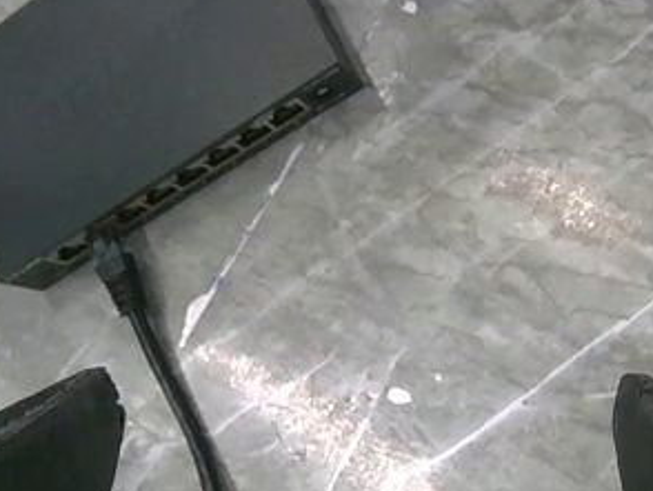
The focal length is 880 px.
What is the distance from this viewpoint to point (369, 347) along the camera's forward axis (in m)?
0.309

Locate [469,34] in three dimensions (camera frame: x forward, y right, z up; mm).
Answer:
(315, 52, 76)

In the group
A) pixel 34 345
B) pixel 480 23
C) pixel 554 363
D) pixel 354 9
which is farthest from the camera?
pixel 34 345

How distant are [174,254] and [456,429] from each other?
131 millimetres

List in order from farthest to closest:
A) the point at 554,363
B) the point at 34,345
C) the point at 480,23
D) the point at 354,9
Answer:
the point at 34,345 > the point at 354,9 > the point at 480,23 > the point at 554,363

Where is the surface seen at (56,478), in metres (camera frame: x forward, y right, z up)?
(0.124, -0.038, -0.033)

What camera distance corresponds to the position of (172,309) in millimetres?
343

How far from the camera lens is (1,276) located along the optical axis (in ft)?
1.143

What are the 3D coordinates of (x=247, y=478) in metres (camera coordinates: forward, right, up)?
(0.318, -0.028, -0.085)

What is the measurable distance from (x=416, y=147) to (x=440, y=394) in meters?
0.088

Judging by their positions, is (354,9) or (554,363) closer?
(554,363)

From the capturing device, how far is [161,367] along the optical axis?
335mm

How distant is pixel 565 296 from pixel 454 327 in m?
0.039

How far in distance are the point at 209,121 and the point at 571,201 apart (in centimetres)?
13.1

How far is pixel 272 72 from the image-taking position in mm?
315

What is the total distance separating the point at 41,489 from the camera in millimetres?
119

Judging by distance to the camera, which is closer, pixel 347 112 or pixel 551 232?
pixel 551 232

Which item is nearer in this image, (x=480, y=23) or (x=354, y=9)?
(x=480, y=23)

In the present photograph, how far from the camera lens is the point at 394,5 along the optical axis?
329 mm

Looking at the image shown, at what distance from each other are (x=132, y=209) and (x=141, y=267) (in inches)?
0.94

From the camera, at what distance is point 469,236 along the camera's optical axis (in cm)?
30.2

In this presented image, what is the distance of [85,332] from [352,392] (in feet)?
0.385

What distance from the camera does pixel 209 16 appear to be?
33.0cm
